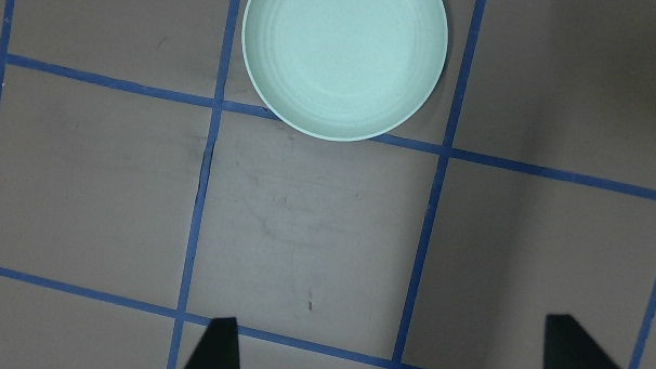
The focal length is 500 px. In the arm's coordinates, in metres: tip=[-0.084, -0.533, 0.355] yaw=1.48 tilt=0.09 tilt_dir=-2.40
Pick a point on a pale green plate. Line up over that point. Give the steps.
Pale green plate: pixel (344, 23)
Spot straight below the gripper: (388, 186)
Offset right in the image ≈ -0.041 m
Offset up in the image ≈ 0.166 m
Image right, in the arm's axes = (cos(yaw), sin(yaw)) = (cos(1.48), sin(1.48)) = (0.091, 0.996)
Image up, in the arm's axes = (-sin(yaw), cos(yaw)) = (-0.996, 0.091)
Move = offset right · image right + offset up · image up = -0.041 · (0.091, 0.996) + 0.166 · (-0.996, 0.091) = (-0.169, -0.026) m
Target = tip + move = (-0.084, -0.533) + (-0.169, -0.026) = (-0.253, -0.559) m
Length of the move = √((-0.169)² + (-0.026)²) = 0.171 m
Lined up before moving (within 0.02 m)? 0.171 ≥ 0.02, so no
